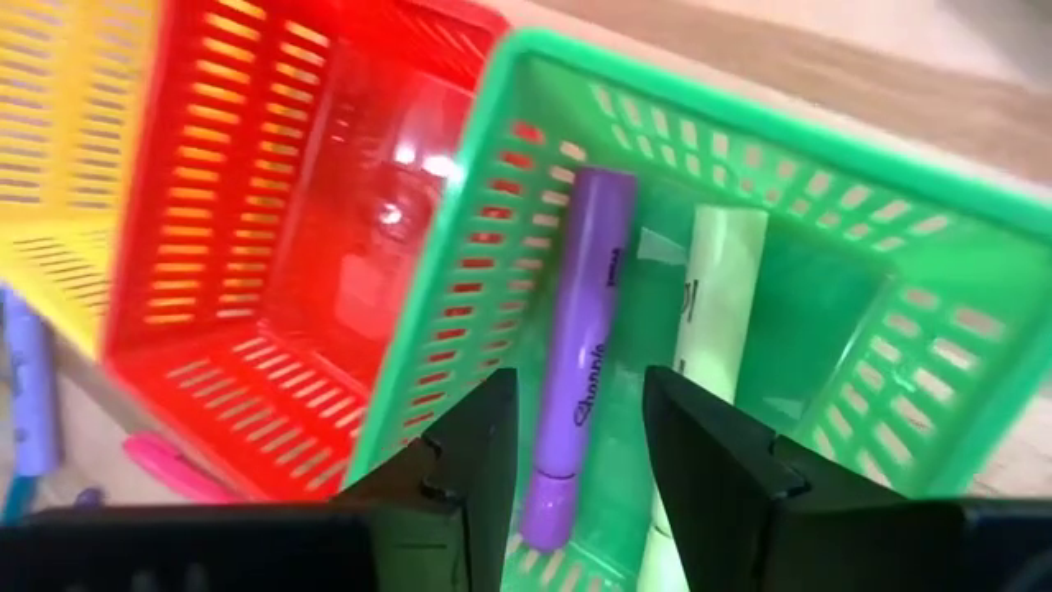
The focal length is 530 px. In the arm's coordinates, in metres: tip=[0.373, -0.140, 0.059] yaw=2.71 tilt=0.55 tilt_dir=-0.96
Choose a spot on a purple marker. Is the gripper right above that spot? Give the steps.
Purple marker: at (579, 352)
Going straight down, the gripper lands at: (658, 343)
Error right in the picture ≈ -0.019 m
Error up in the picture ≈ -0.002 m
Picture right, in the arm's axes = (cos(yaw), sin(yaw)) = (cos(2.71), sin(2.71)) = (-0.908, 0.418)
Picture up, in the arm's axes = (-sin(yaw), cos(yaw)) = (-0.418, -0.908)
Move = error right * picture right + error up * picture up = -0.019 * (-0.908, 0.418) + (-0.002) * (-0.418, -0.908) = (0.018, -0.006) m
New position = tip + move = (0.373, -0.140) + (0.018, -0.006) = (0.391, -0.146) m
Length of the move = sqrt(0.018^2 + (-0.006)^2) = 0.019 m
Lined up (within 0.02 m)? 0.019 < 0.02, so yes
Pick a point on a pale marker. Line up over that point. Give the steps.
Pale marker: at (710, 352)
Going straight down, the gripper lands at: (658, 343)
Error right in the picture ≈ 0.017 m
Error up in the picture ≈ 0.001 m
Picture right, in the arm's axes = (cos(yaw), sin(yaw)) = (cos(2.71), sin(2.71)) = (-0.908, 0.418)
Picture up, in the arm's axes = (-sin(yaw), cos(yaw)) = (-0.418, -0.908)
Move = error right * picture right + error up * picture up = 0.017 * (-0.908, 0.418) + 0.001 * (-0.418, -0.908) = (-0.016, 0.006) m
New position = tip + move = (0.373, -0.140) + (-0.016, 0.006) = (0.357, -0.134) m
Length of the move = sqrt((-0.016)^2 + 0.006^2) = 0.017 m
Lined up before moving (within 0.02 m)? 0.017 < 0.02, so yes
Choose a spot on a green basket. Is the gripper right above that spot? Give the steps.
Green basket: at (724, 247)
Going straight down, the gripper lands at: (658, 343)
Error right in the picture ≈ 0.020 m
Error up in the picture ≈ 0.029 m
Picture right, in the arm's axes = (cos(yaw), sin(yaw)) = (cos(2.71), sin(2.71)) = (-0.908, 0.418)
Picture up, in the arm's axes = (-sin(yaw), cos(yaw)) = (-0.418, -0.908)
Move = error right * picture right + error up * picture up = 0.020 * (-0.908, 0.418) + 0.029 * (-0.418, -0.908) = (-0.030, -0.018) m
New position = tip + move = (0.373, -0.140) + (-0.030, -0.018) = (0.343, -0.158) m
Length of the move = sqrt((-0.030)^2 + (-0.018)^2) = 0.035 m
Lined up (within 0.02 m)? 0.035 >= 0.02, so no
